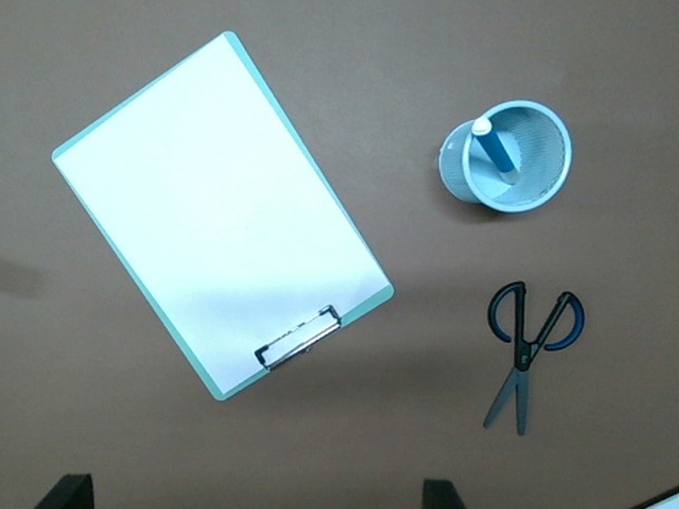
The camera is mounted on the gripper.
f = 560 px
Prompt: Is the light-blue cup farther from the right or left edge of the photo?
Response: Left.

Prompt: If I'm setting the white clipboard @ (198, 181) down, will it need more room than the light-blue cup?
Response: Yes.

